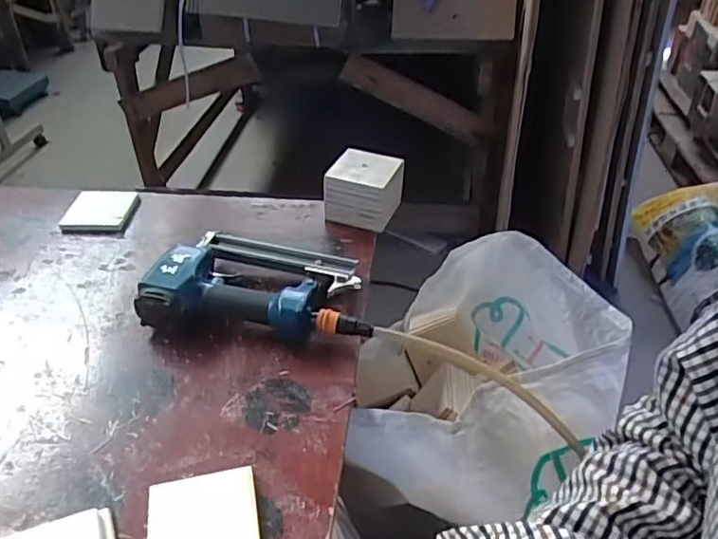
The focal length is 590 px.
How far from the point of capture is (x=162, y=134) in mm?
1598

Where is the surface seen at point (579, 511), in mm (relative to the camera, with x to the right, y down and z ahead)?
(120, 131, 321)

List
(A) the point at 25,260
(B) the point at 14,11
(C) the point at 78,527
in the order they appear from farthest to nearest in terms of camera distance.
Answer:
(B) the point at 14,11, (A) the point at 25,260, (C) the point at 78,527

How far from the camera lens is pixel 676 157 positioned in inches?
91.65

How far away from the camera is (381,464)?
638 millimetres

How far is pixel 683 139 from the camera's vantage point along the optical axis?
2352 millimetres

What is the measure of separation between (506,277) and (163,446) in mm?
485

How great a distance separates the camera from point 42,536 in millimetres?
478

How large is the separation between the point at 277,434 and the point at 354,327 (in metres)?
0.150

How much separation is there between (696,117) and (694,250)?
2.794 feet

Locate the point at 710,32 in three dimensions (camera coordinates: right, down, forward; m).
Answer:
(1.335, -0.898, 2.234)

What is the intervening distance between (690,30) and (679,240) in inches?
49.82

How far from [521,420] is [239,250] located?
1.291 ft

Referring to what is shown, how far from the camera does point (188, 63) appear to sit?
4.768ft

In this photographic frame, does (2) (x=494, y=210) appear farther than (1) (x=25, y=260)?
Yes

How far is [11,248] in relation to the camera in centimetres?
77.7

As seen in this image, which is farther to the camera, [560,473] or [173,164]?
[173,164]

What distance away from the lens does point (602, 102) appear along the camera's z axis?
135.5cm

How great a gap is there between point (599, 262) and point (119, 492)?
58.64 inches

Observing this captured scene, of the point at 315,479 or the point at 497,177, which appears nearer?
the point at 315,479

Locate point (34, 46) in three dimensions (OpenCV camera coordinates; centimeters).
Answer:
(-122.6, -84.4, 222.3)

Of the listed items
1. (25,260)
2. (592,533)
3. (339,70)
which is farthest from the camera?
(339,70)

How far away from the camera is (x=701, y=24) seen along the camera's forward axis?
2291 millimetres
